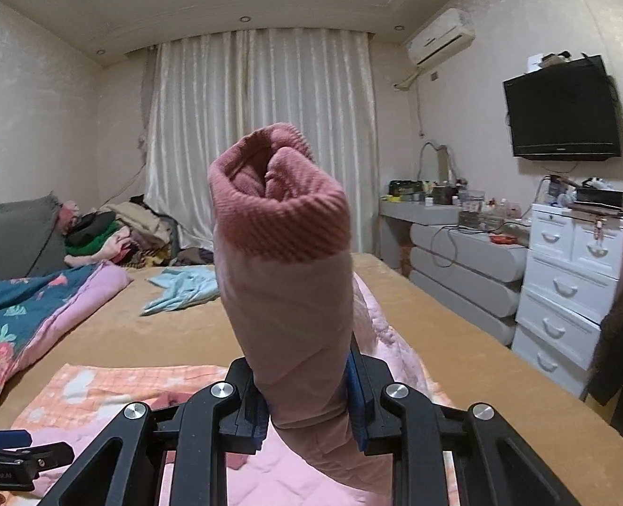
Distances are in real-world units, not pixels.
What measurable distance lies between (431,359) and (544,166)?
1425 mm

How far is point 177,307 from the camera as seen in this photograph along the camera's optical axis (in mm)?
1016

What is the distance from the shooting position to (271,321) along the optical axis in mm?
66

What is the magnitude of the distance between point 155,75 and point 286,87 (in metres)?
1.37

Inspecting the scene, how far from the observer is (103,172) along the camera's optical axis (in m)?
2.39

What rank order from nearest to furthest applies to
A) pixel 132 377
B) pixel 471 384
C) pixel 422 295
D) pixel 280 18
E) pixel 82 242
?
pixel 471 384
pixel 132 377
pixel 422 295
pixel 82 242
pixel 280 18

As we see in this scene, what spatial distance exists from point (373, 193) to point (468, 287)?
151.7cm

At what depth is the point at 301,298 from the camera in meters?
0.06

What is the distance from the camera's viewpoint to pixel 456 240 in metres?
1.66

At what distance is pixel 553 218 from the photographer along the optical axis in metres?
0.94

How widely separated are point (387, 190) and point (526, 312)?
78.95 inches

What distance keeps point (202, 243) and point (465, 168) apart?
2396 mm

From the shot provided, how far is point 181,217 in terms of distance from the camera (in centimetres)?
253.4

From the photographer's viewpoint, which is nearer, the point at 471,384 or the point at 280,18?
the point at 471,384

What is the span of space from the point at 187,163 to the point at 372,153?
1.78 m

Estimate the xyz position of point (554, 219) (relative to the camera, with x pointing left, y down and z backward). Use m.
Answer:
(-1.075, -0.159, -0.938)

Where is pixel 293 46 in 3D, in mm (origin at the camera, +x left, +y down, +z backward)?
(171, -2067, -2356)

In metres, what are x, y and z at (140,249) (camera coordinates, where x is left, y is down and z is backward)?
(1.325, -0.034, -1.961)

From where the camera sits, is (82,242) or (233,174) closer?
(233,174)

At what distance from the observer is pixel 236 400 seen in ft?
0.24

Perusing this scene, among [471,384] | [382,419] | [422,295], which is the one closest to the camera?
[382,419]

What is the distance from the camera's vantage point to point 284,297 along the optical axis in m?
0.06

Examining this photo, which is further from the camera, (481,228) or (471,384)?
(481,228)
